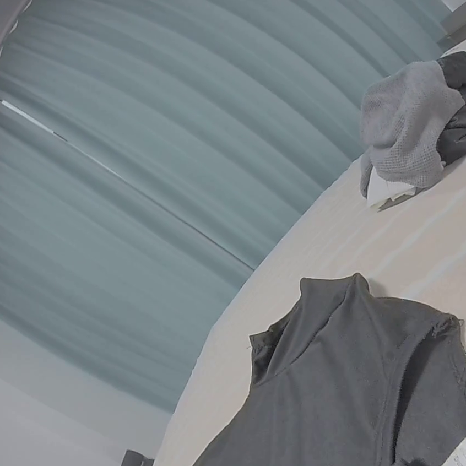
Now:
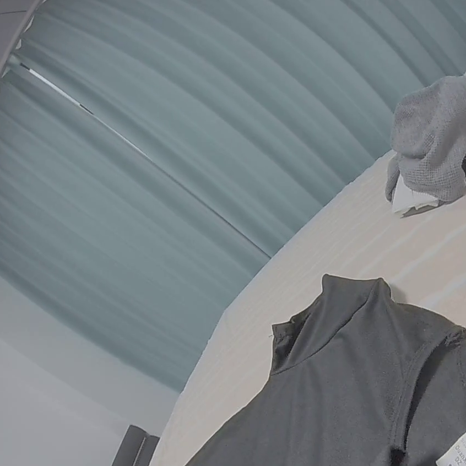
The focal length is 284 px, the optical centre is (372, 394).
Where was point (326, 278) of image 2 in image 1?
[303, 282]
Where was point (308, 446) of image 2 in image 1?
[289, 465]
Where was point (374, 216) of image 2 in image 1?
[351, 214]
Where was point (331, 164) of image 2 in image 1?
[309, 172]
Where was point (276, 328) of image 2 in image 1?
[254, 338]
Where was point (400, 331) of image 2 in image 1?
[380, 328]
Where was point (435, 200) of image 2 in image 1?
[411, 188]
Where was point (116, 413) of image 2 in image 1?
[112, 439]
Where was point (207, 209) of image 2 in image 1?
[187, 226]
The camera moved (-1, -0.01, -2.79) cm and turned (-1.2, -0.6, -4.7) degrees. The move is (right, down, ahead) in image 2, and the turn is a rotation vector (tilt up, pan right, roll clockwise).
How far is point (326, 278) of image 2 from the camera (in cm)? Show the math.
Match in image 1: (303, 282)
Lens distortion: too large to triangulate
Depth ≈ 38.9 cm
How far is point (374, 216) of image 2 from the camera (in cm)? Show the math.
Match in image 1: (351, 214)
Lens distortion: too large to triangulate
Depth ≈ 47.2 cm
